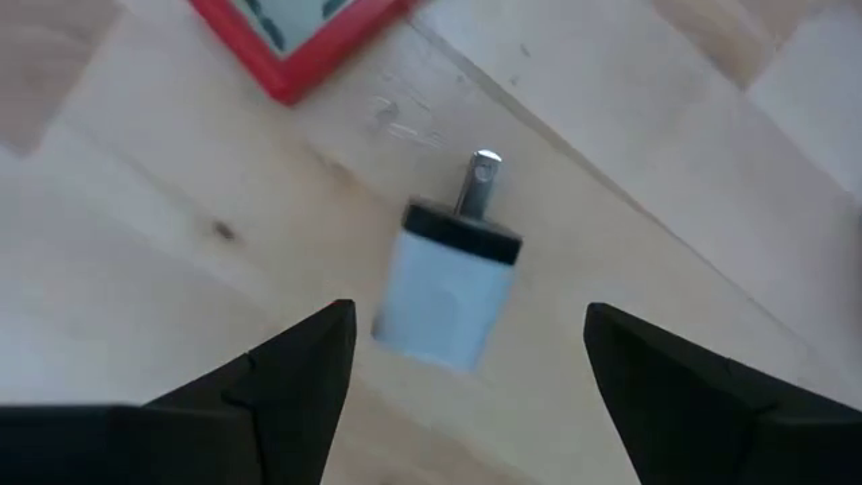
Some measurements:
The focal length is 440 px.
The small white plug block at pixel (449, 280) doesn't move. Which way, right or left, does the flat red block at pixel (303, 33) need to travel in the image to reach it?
right
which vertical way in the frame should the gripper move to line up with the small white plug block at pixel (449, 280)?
up
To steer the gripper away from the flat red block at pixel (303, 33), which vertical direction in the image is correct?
down
